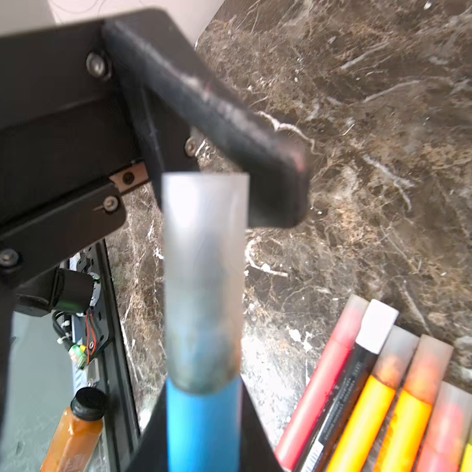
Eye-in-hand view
What is the distance between the camera and the red pen seen at (x=297, y=431)?
A: 0.20 m
B: 0.11 m
A
Please tell me the depth of the cap seen at (x=431, y=358) as seen from the camera.
A: 0.16 m
B: 0.25 m
A
What's your best estimate of how long the cap seen at (x=431, y=358) is?
A: 0.06 m
B: 0.02 m
C: 0.04 m
C
